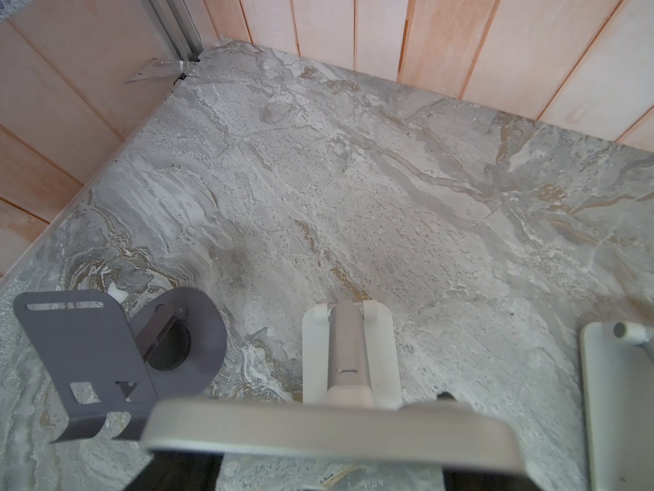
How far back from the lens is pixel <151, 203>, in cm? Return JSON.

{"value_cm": 27}

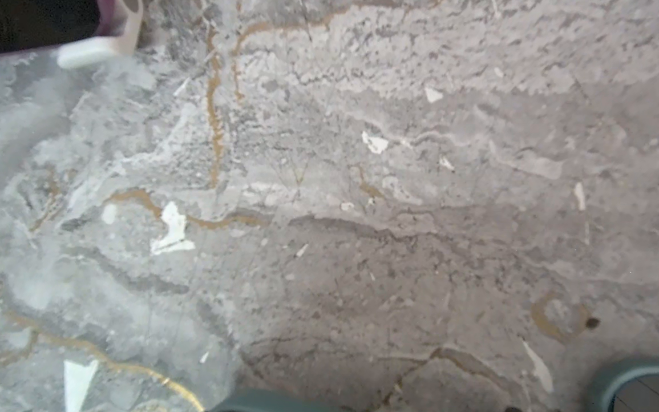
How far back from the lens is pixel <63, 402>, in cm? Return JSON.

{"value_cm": 11}

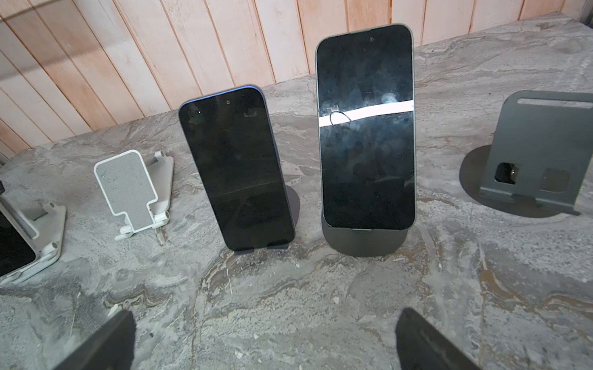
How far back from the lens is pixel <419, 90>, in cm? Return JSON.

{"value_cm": 40}

